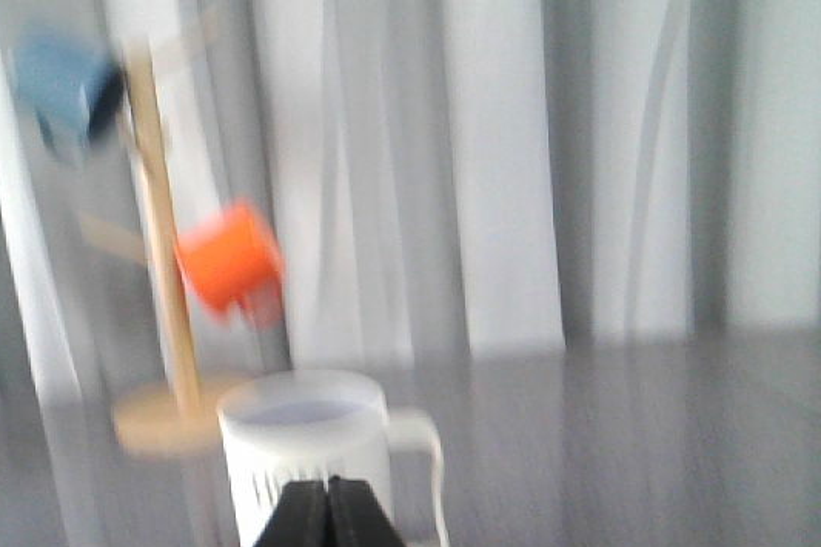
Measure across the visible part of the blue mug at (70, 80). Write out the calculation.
True size ≈ 7.5 cm
Edges: (29, 107), (110, 56)
Apparent size = √((110 − 29)² + (107 − 56)²) = 96 px
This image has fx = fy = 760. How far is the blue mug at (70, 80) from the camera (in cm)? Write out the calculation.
Depth = focal length × true size ÷ apparent size = 760 × 7.5 ÷ 96 = 59.4 cm
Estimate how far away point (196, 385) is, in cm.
66.1
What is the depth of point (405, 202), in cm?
74.5
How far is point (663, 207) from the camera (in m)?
0.725
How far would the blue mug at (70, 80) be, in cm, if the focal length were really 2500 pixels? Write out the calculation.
Depth = focal length × true size ÷ apparent size = 2500 × 7.5 ÷ 96 = 195.3 cm
